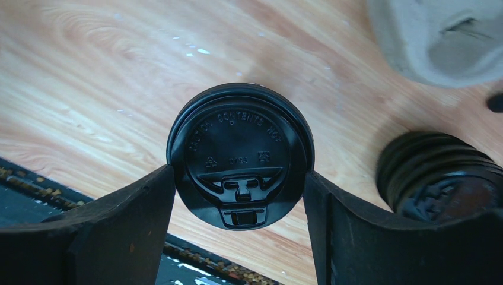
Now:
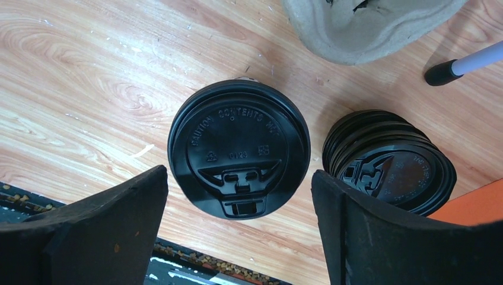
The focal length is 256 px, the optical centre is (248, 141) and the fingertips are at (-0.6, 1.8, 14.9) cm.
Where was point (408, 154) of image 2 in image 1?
[479, 180]
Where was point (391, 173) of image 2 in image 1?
[456, 198]
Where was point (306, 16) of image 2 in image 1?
[414, 36]
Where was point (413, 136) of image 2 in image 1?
[487, 162]
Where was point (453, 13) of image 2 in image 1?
out of view
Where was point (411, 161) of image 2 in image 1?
[481, 187]
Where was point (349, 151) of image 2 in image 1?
[416, 172]
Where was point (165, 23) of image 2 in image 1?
[238, 28]
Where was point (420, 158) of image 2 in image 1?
[490, 185]
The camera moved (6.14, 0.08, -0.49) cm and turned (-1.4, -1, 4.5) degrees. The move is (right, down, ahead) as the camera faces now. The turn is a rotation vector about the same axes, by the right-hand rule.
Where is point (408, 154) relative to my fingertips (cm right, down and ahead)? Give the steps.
Match in image 1: (479, 180)
Lens distortion: small
With the camera's turn undone = (479, 180) rotated by (1.4, 1, -4.5) degrees = (489, 156)
Shift in x = 489 − 408 = 81 px
Pixels from centre = 489 − 248 = 241 px
Depth = (focal length × move right − pixels from centre × move ahead) ÷ shift = (256 × 6.14 − 241 × (-0.49)) ÷ 81 = (1571.84 − (-118.09)) ÷ 81 = 1689.93 ÷ 81 = 20.9 cm
Right of the camera = (x − centre x) × depth ÷ focal length = (408 − 248) × 20.9 ÷ 256 = 13.1 cm
Down from the camera = (y − centre y) × depth ÷ focal length = (154 − 141) × 20.9 ÷ 256 = 1.1 cm
Offset = (right, down, depth) − fingertips = (13.1, 1.1, 20.9) − (-0.6, 1.8, 14.9) = (13.7, -0.7, 6.0) cm
Would closing now pinch that exact spot? no
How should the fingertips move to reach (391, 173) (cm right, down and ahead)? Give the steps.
Match in image 1: (456, 198)
Lens distortion: small
With the camera's turn undone = (456, 198) rotated by (1.4, 1, -4.5) degrees = (466, 175)
Shift in x = 466 − 391 = 75 px
Pixels from centre = 466 − 248 = 218 px
Depth = (focal length × move right − pixels from centre × move ahead) ÷ shift = (256 × 6.14 − 218 × (-0.49)) ÷ 75 = (1571.84 − (-106.82)) ÷ 75 = 1678.66 ÷ 75 = 22.4 cm
Right of the camera = (x − centre x) × depth ÷ focal length = (391 − 248) × 22.4 ÷ 256 = 12.5 cm
Down from the camera = (y − centre y) × depth ÷ focal length = (173 − 141) × 22.4 ÷ 256 = 2.8 cm
Offset = (right, down, depth) − fingertips = (12.5, 2.8, 22.4) − (-0.6, 1.8, 14.9) = (13.1, 1.0, 7.5) cm
Would closing now pinch that exact spot? no
